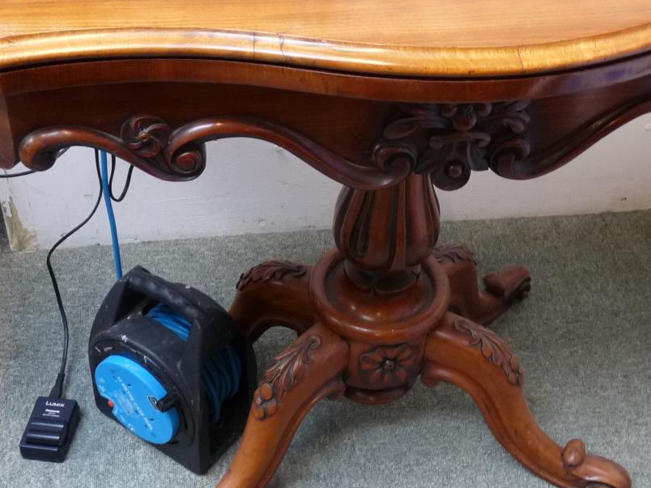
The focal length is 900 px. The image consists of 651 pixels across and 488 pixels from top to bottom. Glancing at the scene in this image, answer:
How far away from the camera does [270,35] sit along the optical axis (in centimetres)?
61

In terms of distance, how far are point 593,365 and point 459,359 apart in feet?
1.01

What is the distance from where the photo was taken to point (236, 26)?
2.02 feet

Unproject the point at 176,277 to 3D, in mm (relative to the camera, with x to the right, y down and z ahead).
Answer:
(-228, 51, 1423)

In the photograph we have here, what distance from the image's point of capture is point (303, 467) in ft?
3.84

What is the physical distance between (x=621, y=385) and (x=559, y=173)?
0.39 meters

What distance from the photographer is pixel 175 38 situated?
61 cm

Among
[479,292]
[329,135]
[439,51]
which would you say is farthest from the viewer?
[479,292]

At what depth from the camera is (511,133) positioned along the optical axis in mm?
726

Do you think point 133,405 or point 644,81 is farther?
point 133,405

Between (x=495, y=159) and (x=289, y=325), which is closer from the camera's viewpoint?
(x=495, y=159)

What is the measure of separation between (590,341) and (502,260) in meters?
0.20

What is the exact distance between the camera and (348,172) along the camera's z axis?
2.42 feet

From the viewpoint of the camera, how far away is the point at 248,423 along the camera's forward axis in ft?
3.48

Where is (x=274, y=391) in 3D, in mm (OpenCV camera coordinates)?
(-56, 165, 1042)

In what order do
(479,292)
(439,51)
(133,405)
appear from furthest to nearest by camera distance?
(479,292) > (133,405) > (439,51)

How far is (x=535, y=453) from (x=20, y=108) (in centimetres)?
75

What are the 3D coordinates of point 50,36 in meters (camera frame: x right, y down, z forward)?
(-0.18, -0.14, 0.60)

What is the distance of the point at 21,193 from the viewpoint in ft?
4.55

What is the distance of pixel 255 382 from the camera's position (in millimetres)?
1205

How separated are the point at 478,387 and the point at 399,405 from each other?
17 centimetres

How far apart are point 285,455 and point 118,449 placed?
0.70ft

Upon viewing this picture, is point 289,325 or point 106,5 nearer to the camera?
point 106,5
